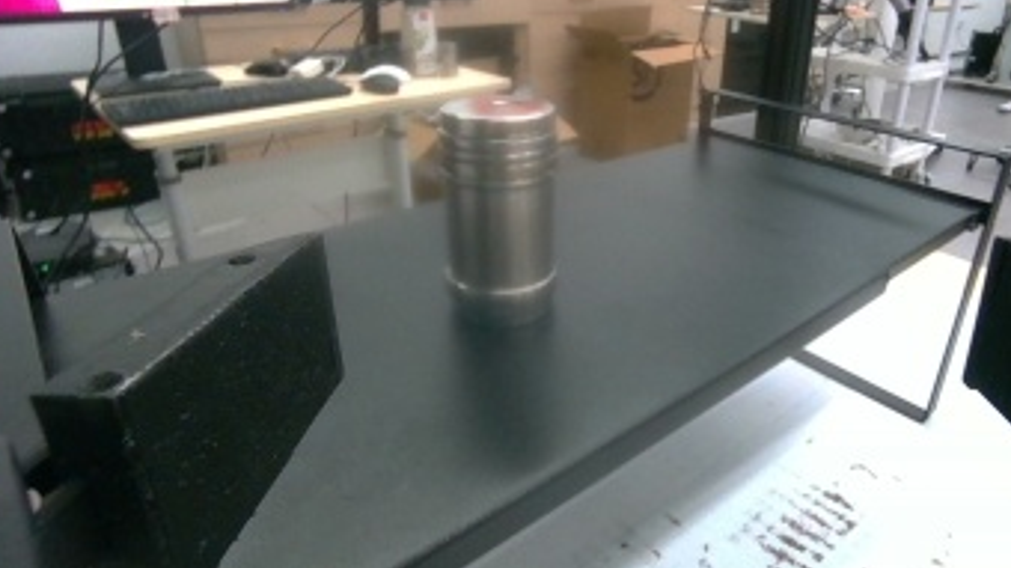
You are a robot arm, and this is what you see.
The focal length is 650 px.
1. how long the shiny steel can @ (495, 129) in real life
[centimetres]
8 centimetres
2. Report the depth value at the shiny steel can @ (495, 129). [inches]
8 inches
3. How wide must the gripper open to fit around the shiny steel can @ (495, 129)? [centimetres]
4 centimetres
